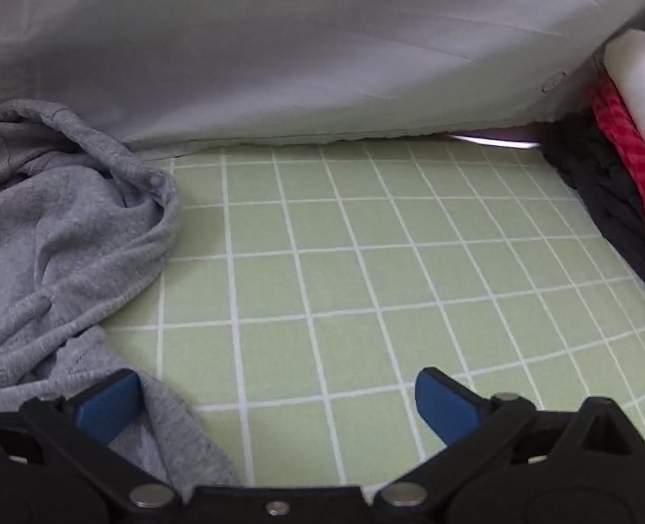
Guess how far the spot at pixel column 225, row 430 is from the lens.
=> approx. 0.177 m
Guess how far the spot at pixel column 409, row 343 is from the lens.
=> approx. 0.222 m
Guess how far the spot at pixel column 163, row 227 is from the lens.
=> approx. 0.222 m
Guess how far the spot at pixel column 469, row 36 is from the lens.
=> approx. 0.257 m
Guess how far the spot at pixel column 144, row 127 is from the lens.
=> approx. 0.291 m
